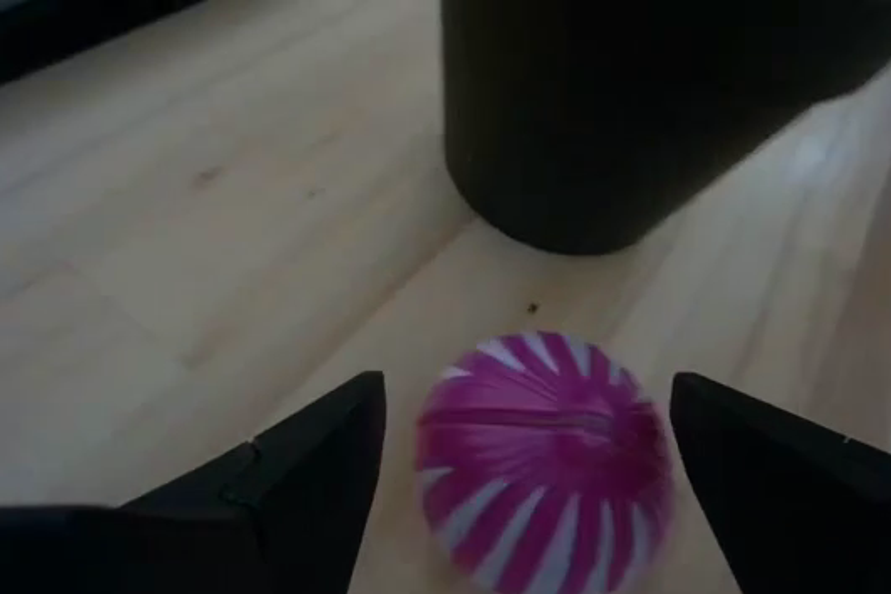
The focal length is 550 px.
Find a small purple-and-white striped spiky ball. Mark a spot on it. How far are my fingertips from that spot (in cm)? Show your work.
Where the fingertips would meet: pixel (530, 402), depth ≈ 11.0 cm
Small purple-and-white striped spiky ball: pixel (544, 462), depth ≈ 9.7 cm
Ahead = object depth − fingertip depth = 9.7 − 11.0 = -1.3 cm
Right of the fingertips ≈ 0.1 cm
Down from the fingertips ≈ 0.8 cm
Straight-line distance = √(ahead² + right² + down²) = √((-1.3)² + 0.1² + 0.8²) = 1.5 cm
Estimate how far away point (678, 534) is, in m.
0.137
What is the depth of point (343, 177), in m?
0.170
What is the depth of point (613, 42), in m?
0.098
